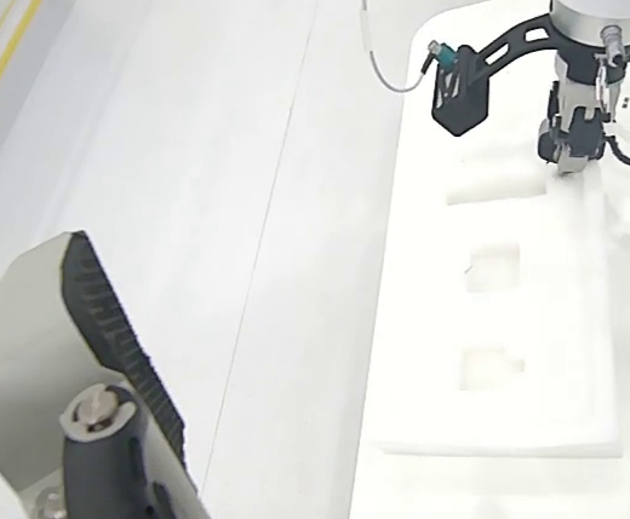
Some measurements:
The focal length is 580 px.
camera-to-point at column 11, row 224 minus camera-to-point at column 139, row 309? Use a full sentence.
The point at column 11, row 224 is more remote from the camera than the point at column 139, row 309 by 57 centimetres.
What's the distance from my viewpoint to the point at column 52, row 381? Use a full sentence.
The depth at the point at column 52, row 381 is 10 centimetres.
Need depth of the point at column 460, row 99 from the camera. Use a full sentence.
The point at column 460, row 99 appears at a camera distance of 41 centimetres.
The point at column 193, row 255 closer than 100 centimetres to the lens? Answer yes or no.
no
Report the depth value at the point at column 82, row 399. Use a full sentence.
Measured from the camera, the point at column 82, row 399 is 9 centimetres away.
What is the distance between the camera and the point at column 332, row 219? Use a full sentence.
Measured from the camera, the point at column 332, row 219 is 151 centimetres away.
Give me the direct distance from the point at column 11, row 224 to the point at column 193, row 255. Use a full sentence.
The direct distance between the point at column 11, row 224 and the point at column 193, row 255 works out to 96 centimetres.
